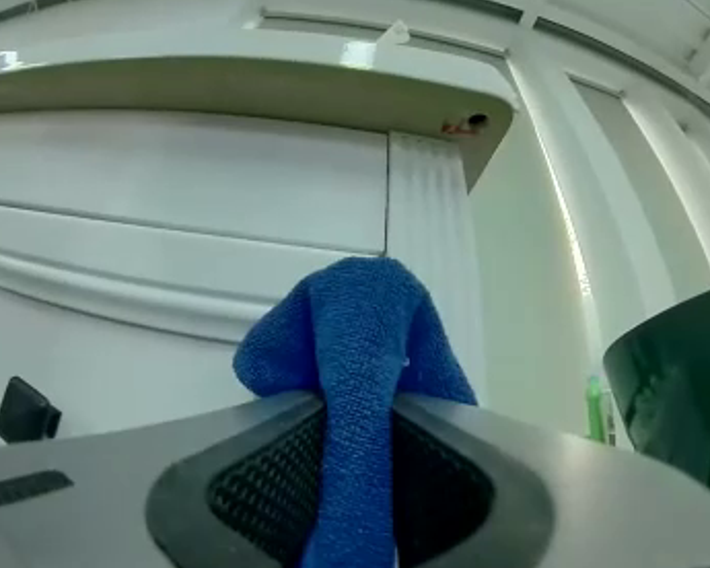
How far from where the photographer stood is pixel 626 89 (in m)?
1.59

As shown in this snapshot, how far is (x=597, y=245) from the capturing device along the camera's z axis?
93.6 cm

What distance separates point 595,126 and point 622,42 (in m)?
1.27

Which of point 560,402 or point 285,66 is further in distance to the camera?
point 560,402

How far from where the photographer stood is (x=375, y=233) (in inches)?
6.33

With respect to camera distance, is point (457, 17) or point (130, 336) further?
point (457, 17)

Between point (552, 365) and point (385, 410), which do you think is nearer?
point (385, 410)

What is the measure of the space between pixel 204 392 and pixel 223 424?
58mm

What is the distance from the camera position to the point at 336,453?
0.09 meters

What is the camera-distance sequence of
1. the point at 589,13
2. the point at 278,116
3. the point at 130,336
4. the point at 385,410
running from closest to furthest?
the point at 385,410
the point at 130,336
the point at 278,116
the point at 589,13

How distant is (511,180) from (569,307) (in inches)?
21.16

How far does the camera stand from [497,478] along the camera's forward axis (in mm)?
55

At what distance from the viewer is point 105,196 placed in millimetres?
150

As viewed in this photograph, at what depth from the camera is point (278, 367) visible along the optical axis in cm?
11.4

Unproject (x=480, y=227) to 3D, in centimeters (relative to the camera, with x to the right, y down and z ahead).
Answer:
(42.7, -18.4, 99.2)

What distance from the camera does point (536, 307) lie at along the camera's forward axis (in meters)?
0.91

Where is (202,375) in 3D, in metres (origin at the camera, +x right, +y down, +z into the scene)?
(-0.067, 0.042, 0.130)

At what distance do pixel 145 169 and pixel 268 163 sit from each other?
0.257 feet

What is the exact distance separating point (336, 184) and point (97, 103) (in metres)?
0.20

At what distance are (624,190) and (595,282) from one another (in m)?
0.41

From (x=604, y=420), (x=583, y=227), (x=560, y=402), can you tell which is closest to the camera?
(x=604, y=420)

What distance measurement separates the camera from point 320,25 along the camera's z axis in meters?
1.44

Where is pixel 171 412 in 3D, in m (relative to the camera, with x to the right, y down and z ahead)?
(-0.079, 0.058, 0.123)
